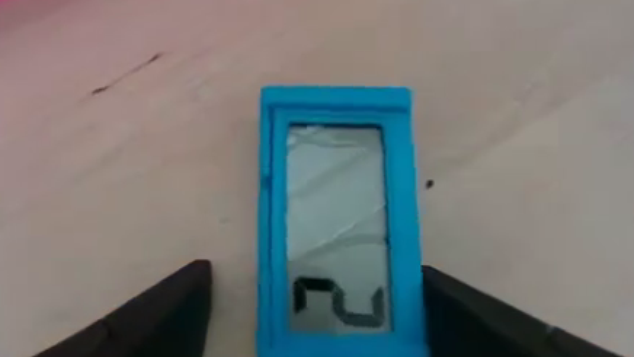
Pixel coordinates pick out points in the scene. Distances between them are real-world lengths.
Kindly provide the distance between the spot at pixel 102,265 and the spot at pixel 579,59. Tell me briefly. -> Roughly 123 mm in a straight line.
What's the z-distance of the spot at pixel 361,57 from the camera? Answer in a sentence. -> The spot at pixel 361,57 sits about 117 mm away.
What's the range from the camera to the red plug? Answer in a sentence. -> There isn't a red plug in this view.
